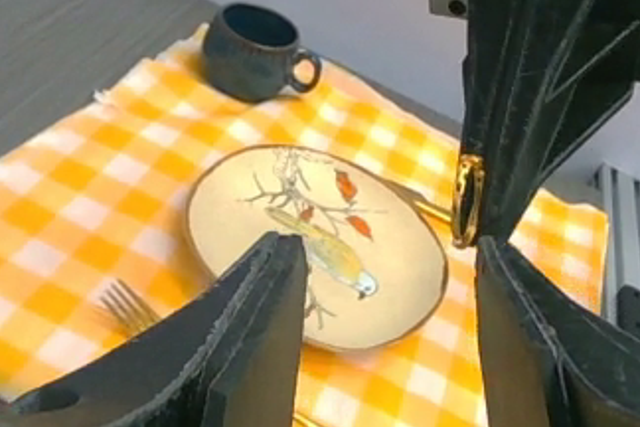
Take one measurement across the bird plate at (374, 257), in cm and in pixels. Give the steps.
True span ≈ 19.4 cm
Opposite edges: (209, 168), (426, 317)
Span in pixels = sqrt((426 - 209)^2 + (317 - 168)^2) = 263 px
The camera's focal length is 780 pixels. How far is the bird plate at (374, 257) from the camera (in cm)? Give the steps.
Distance from the camera = focal length * true span / span in pixels = 780 * 19.4 / 263 = 57.5 cm
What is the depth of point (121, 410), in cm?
6.6
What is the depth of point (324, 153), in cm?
65.5
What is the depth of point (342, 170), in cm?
65.0
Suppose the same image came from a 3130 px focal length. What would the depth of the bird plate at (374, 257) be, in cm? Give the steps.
Distance from the camera = focal length * true span / span in pixels = 3130 * 19.4 / 263 = 230.9 cm
